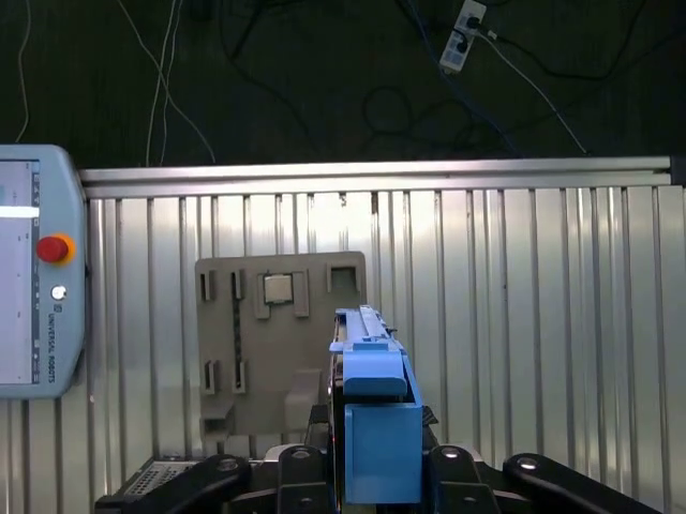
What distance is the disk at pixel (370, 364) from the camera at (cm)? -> 12.0 centimetres
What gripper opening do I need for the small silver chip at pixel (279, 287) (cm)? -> 3.3 centimetres
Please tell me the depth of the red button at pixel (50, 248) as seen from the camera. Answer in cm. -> 47.1 centimetres
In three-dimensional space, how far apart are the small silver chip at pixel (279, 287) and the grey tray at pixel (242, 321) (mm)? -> 62 millimetres
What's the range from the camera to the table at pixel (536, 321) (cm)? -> 53.5 centimetres
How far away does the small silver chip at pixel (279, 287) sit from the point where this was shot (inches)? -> 20.1 inches
